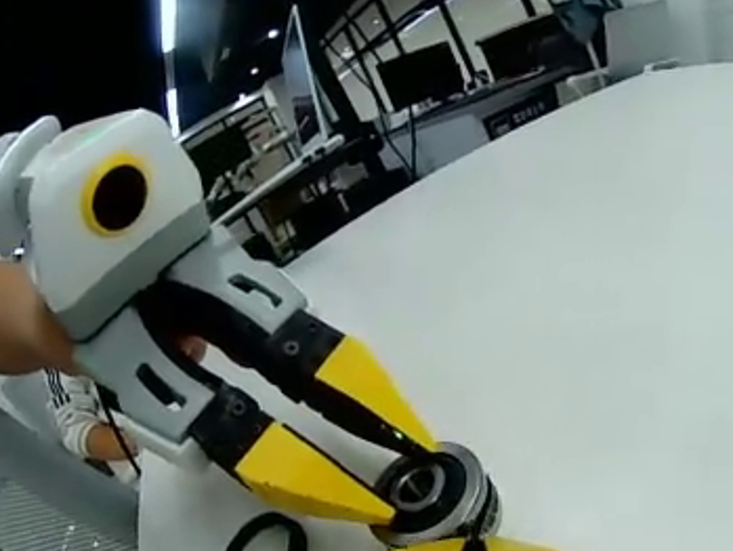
[request] I want to know how far the spot at pixel (500, 41) is from the camera. In m, please.
[reply] 2.878m.
[request] I want to know how far the spot at pixel (387, 22) is from the camera. In m, please.
[reply] 4.205m.
[request] I want to know how far the spot at pixel (127, 497) is from the camera. In m, please.
[reply] 0.276m.
[request] I want to know how far the spot at pixel (509, 474) is from the camera. In m, please.
[reply] 0.135m.
[request] I want to know how far the spot at pixel (143, 320) is from the camera. In m, please.
[reply] 0.162m.
[request] I want to know how far the spot at pixel (431, 223) is from the camera. In m, please.
[reply] 0.454m.
[request] Under 3m from the camera, the spot at pixel (429, 131)?
[reply] Yes.
[request] If you measured straight from the spot at pixel (143, 320) to the spot at pixel (500, 41) with a ruler, what would you get, in m?
[reply] 3.399m.
